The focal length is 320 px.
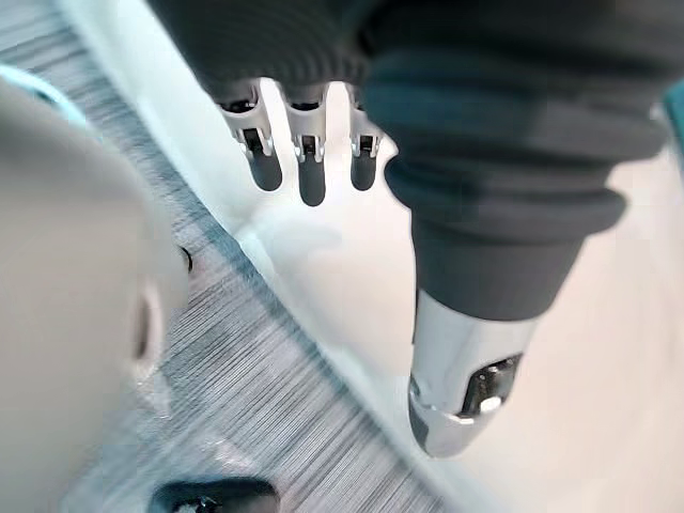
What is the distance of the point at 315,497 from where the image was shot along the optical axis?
1.931 feet

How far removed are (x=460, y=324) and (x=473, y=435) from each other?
0.042 metres

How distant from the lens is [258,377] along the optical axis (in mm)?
567

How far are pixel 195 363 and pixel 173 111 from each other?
0.401 metres

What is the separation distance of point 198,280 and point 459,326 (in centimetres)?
54.6

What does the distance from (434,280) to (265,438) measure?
1.975 ft

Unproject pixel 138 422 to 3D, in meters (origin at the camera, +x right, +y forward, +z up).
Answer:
(-0.325, 0.502, -0.240)

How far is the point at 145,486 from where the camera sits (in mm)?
500

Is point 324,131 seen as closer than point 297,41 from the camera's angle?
No

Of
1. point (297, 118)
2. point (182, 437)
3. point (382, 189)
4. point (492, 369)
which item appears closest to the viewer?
point (492, 369)

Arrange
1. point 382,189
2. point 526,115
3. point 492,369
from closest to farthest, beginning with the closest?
point 526,115, point 492,369, point 382,189

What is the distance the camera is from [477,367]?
0.238 ft

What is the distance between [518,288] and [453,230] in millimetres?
17

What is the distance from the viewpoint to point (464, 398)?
7.8 cm

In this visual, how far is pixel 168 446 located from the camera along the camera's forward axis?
0.514 metres

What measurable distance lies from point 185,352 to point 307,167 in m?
0.470

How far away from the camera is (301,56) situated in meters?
0.063

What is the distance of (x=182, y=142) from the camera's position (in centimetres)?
30.5

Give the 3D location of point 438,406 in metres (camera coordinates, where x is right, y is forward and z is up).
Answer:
(0.022, 0.081, -0.035)

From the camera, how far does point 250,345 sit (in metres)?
0.566

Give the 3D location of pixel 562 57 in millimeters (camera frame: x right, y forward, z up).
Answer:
(28, 43, 27)

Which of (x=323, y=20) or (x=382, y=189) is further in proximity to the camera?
(x=382, y=189)

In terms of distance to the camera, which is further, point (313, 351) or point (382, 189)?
point (313, 351)
